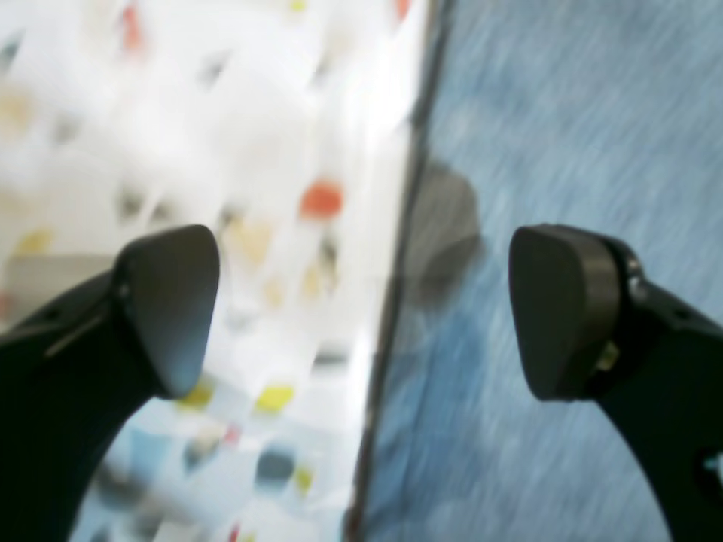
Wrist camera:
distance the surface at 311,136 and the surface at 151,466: The Euclidean distance from the surface at 311,136 to the surface at 151,466 measures 0.106 m.
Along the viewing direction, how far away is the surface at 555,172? The camera is separated from the surface at 555,172 by 0.127 m.
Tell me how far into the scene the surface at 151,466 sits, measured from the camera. The image puts the surface at 151,466 at a depth of 0.121 m.
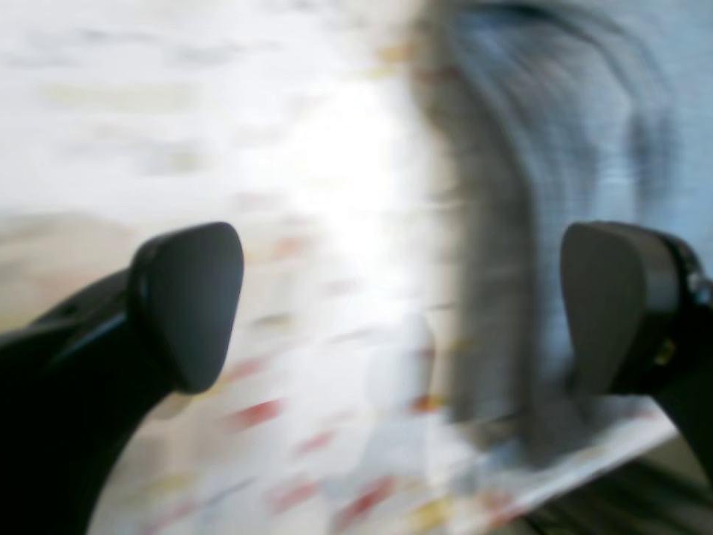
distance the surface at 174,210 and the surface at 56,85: The Euclidean distance from the surface at 174,210 to the surface at 56,85 measures 0.057 m.
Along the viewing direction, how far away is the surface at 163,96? The camera is separated from the surface at 163,96 by 0.163 m.
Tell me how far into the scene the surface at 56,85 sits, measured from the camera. The image puts the surface at 56,85 at a depth of 0.156 m.
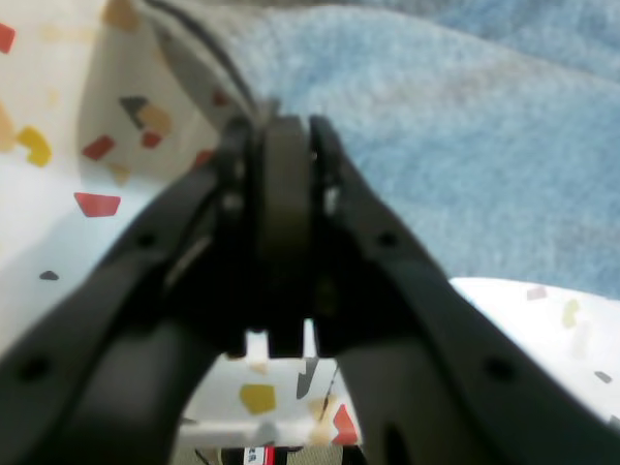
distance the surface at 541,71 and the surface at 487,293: The Euclidean distance from the surface at 541,71 to the surface at 487,293 measures 0.081 m.
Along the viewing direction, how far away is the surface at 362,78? The camera is separated from the surface at 362,78 by 0.163 m.
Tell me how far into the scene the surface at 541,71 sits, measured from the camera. The image puts the surface at 541,71 at a depth of 0.187 m.
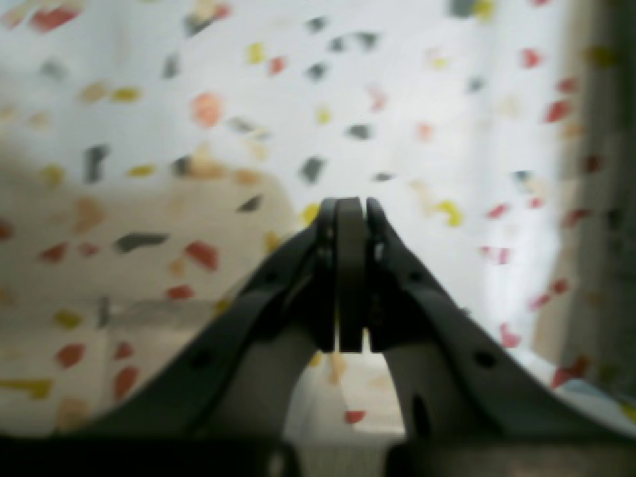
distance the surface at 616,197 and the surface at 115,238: The Euclidean distance from the surface at 616,197 to the surface at 115,238 measures 0.209 m.
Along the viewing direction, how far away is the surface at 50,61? The camera is separated from the surface at 50,61 by 0.147 m.
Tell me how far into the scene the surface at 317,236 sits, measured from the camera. The image puts the surface at 317,236 at a depth of 0.102 m.
